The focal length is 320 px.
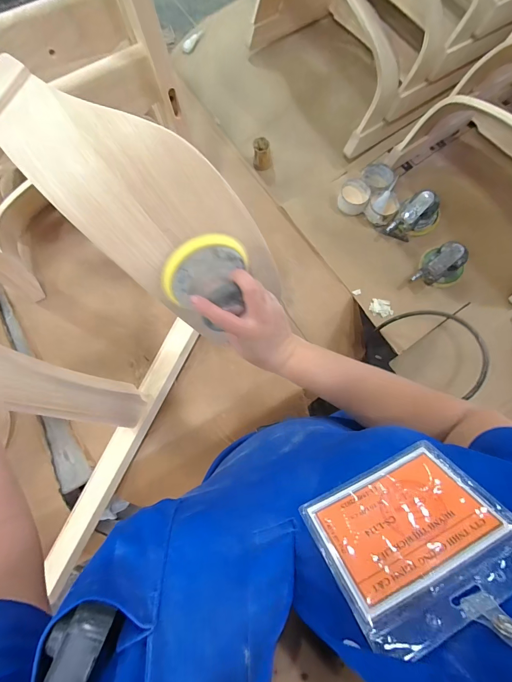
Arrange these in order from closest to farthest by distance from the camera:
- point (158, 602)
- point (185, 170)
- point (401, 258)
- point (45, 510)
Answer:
point (158, 602) → point (185, 170) → point (45, 510) → point (401, 258)

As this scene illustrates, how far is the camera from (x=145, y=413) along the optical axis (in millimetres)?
699

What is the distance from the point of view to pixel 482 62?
72.3 cm

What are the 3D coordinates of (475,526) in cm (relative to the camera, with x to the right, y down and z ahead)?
(11.9, 10.1, 17.4)

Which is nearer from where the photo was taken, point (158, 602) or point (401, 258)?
point (158, 602)

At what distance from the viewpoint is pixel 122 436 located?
711mm

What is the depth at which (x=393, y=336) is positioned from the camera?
0.775m

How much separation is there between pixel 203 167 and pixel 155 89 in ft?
1.144

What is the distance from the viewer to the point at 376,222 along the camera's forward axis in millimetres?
875

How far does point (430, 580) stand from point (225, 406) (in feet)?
1.978

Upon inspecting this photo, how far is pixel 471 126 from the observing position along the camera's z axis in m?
0.936

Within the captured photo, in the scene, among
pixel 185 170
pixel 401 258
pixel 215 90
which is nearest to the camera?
pixel 185 170

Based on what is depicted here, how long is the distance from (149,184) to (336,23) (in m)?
1.148

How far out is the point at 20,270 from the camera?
767 mm

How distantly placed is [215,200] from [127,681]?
1.278 feet

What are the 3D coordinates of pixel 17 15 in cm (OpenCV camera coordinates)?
(-39.5, -53.9, 52.9)

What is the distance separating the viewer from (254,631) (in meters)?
0.162

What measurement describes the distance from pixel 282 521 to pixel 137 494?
609 mm

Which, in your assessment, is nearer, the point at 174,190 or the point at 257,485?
the point at 257,485

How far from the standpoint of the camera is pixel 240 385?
73.6 centimetres

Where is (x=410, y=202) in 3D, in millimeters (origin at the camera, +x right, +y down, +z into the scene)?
(404, -362, 835)

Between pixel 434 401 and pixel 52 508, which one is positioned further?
pixel 52 508

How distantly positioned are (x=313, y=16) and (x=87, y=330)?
1.193 meters
